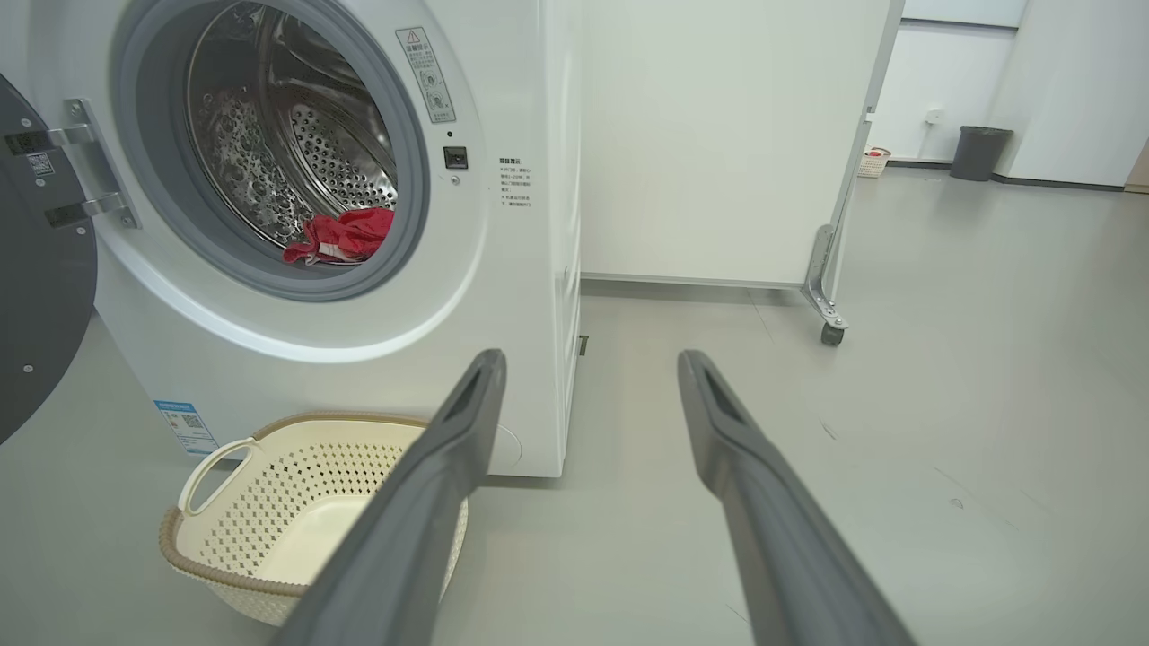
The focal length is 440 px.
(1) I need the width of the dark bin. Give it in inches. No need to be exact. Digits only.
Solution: 9
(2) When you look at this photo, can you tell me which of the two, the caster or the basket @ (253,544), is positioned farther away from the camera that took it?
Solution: caster
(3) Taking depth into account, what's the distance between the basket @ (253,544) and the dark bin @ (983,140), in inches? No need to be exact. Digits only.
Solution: 134
